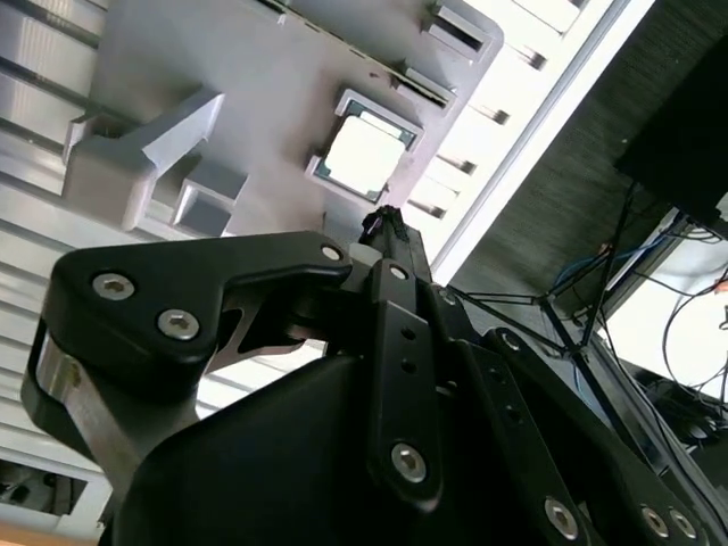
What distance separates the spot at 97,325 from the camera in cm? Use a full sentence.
Measured from the camera, the spot at 97,325 is 6.9cm away.

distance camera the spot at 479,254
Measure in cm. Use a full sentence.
The estimated depth of the spot at 479,254 from the camera is 132.8cm.

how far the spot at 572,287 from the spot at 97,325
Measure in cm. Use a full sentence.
The vector from the spot at 572,287 to the spot at 97,325 has a length of 140.0cm.

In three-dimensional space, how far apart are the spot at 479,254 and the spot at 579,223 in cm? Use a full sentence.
The direct distance between the spot at 479,254 and the spot at 579,223 works out to 29.3cm.

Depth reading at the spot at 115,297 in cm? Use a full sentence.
As far as I can tell, the spot at 115,297 is 7.4cm from the camera.

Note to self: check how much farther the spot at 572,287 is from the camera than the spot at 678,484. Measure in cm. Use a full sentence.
The spot at 572,287 sits deeper in the scene than the spot at 678,484, by 38.2cm.

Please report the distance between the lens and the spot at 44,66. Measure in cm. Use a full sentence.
The distance between the lens and the spot at 44,66 is 28.1cm.

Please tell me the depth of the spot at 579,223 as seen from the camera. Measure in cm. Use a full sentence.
The spot at 579,223 is at a depth of 128.1cm.

